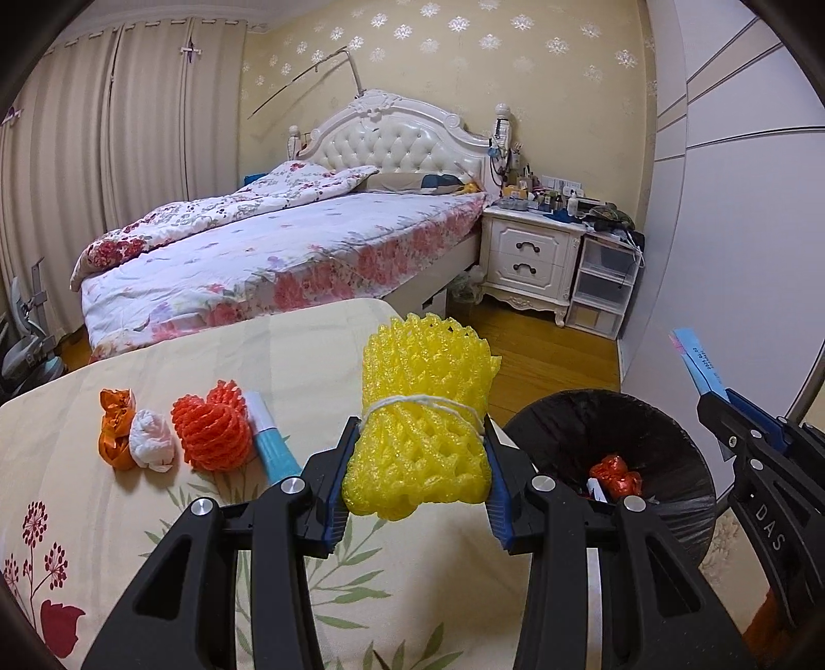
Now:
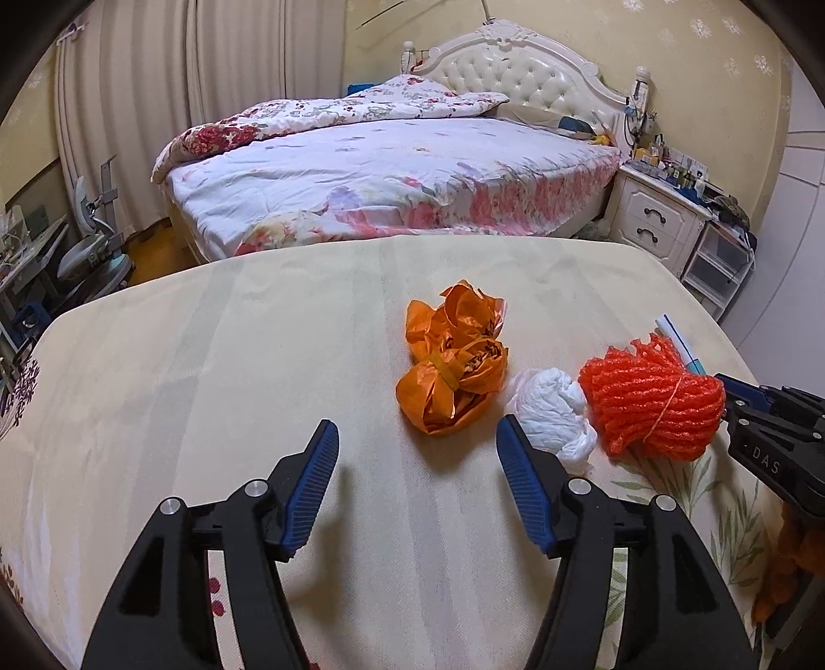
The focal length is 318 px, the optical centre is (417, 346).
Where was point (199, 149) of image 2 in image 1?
[100, 262]
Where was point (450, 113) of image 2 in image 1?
[317, 197]
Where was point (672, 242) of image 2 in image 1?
[550, 268]
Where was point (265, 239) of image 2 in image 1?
[101, 353]
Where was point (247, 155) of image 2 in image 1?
[131, 270]
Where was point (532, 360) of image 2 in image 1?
hidden
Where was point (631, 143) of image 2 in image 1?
[499, 183]
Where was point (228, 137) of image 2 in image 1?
[121, 251]
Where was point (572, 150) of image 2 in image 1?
[421, 208]
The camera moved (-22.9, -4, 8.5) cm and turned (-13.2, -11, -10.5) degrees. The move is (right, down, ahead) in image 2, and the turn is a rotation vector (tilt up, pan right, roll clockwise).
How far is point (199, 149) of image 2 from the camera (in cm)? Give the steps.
Match in image 1: (100, 262)
Lens distortion: too large to triangulate
Depth ≈ 65.7 cm
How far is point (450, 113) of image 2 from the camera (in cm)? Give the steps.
Match in image 1: (317, 197)
Lens distortion: too large to triangulate
Depth ≈ 119.0 cm
